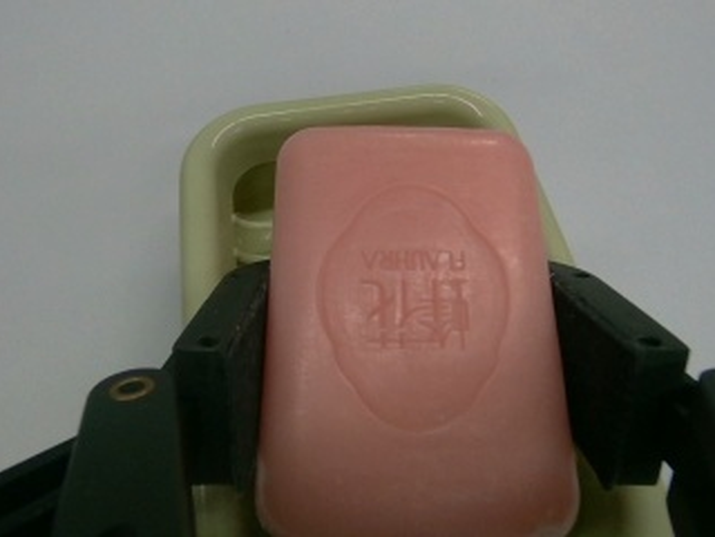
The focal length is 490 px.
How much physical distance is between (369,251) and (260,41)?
0.128m

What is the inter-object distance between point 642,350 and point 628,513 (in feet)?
0.090

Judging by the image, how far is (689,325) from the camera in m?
0.134

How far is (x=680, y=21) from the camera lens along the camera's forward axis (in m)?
0.188

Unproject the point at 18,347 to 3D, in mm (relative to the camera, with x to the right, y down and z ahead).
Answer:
(-89, 21, 125)

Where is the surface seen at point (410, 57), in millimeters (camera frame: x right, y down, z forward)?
(19, -76, 175)

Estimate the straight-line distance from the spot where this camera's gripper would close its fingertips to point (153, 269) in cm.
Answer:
7.0

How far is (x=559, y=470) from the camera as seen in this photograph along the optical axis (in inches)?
2.93

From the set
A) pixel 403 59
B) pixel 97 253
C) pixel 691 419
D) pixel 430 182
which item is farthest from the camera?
pixel 403 59

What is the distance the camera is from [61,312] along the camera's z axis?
0.426ft

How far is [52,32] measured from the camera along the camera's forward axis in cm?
17.5

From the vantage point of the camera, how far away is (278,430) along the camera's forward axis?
0.075m

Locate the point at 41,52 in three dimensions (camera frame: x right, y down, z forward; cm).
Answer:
(-11.3, -7.7, 17.0)

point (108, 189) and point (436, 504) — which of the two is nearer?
point (436, 504)

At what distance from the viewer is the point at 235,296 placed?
8.1 cm

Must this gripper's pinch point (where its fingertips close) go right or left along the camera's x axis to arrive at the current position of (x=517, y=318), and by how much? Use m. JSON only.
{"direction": "right", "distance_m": 0.018}

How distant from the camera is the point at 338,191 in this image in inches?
3.41

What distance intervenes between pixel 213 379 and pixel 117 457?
0.054 ft

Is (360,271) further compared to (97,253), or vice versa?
(97,253)

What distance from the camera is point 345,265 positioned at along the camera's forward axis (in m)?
0.082

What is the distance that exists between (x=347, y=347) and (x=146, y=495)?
0.037 m

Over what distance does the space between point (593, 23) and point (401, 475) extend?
189mm

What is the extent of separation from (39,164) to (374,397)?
0.137 metres

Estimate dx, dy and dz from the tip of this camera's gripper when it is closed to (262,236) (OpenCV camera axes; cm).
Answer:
(-3.3, -1.6, 0.9)

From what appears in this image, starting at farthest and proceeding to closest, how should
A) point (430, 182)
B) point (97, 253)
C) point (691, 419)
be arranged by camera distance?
point (97, 253)
point (430, 182)
point (691, 419)

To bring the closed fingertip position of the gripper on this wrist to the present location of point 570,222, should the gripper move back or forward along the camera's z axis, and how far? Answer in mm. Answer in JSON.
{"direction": "forward", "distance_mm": 34}
